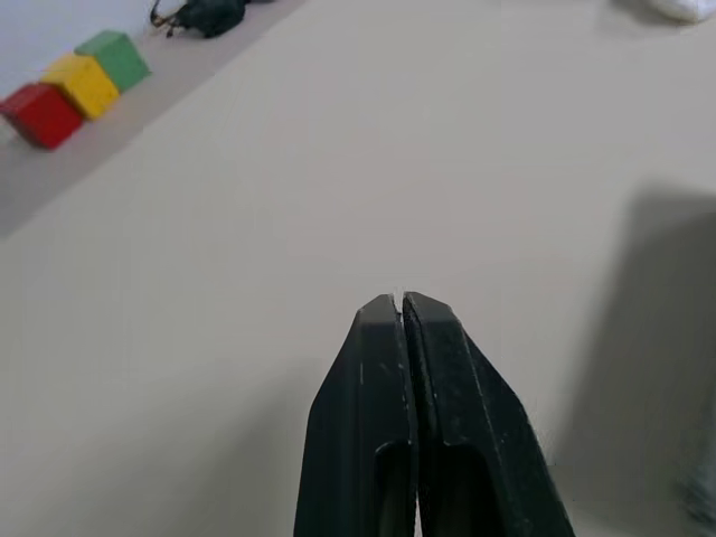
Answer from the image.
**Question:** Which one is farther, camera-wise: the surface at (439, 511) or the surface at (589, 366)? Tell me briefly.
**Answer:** The surface at (589, 366).

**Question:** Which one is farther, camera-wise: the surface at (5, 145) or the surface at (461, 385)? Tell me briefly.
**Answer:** The surface at (5, 145).

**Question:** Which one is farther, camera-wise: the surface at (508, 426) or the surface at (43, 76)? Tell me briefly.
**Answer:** The surface at (43, 76).

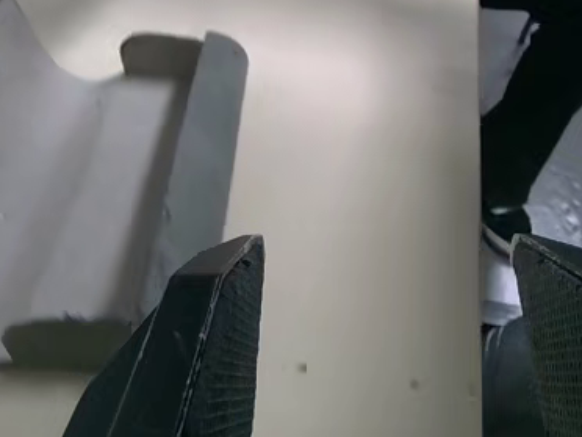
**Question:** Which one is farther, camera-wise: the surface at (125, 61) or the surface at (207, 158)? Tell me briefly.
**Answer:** The surface at (125, 61).

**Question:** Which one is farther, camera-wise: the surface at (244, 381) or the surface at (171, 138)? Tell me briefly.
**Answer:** The surface at (171, 138).

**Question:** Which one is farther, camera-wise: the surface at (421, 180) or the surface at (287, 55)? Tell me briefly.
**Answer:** The surface at (287, 55).

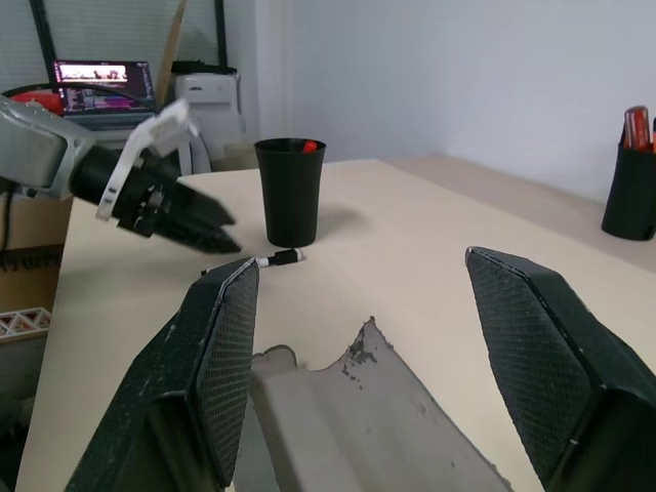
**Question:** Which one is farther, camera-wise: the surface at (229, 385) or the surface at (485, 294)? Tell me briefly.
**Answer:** The surface at (485, 294).

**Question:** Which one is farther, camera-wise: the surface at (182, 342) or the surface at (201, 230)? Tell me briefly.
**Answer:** The surface at (201, 230).

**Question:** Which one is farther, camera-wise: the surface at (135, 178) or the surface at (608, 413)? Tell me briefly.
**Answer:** The surface at (135, 178).

